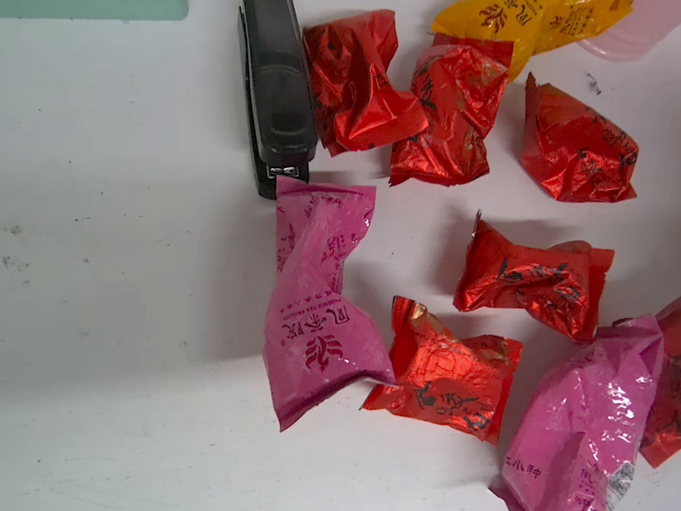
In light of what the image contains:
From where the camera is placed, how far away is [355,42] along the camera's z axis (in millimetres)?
242

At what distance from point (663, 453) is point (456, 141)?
18.7 cm

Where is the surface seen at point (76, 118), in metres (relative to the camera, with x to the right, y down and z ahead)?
(-0.140, -0.067, 0.244)

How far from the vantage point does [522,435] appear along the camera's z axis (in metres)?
0.220

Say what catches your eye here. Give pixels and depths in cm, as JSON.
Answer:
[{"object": "pink bag", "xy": [579, 427], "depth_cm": 21.2}]

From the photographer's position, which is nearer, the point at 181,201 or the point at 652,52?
the point at 181,201

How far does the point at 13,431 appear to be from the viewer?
0.204 meters

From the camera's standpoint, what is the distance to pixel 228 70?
26.9 centimetres

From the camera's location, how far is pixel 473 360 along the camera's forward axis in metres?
0.211

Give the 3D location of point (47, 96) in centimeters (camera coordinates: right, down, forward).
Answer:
(-15.5, -7.7, 24.4)

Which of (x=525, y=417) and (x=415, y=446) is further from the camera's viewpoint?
(x=415, y=446)

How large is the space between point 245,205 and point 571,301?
0.176m

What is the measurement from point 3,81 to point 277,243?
161 millimetres

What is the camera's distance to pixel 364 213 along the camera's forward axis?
0.235 meters

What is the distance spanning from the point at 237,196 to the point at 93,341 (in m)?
0.101

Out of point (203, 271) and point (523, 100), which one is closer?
point (203, 271)

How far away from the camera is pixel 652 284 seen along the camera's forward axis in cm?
30.0

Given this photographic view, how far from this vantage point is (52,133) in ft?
0.787
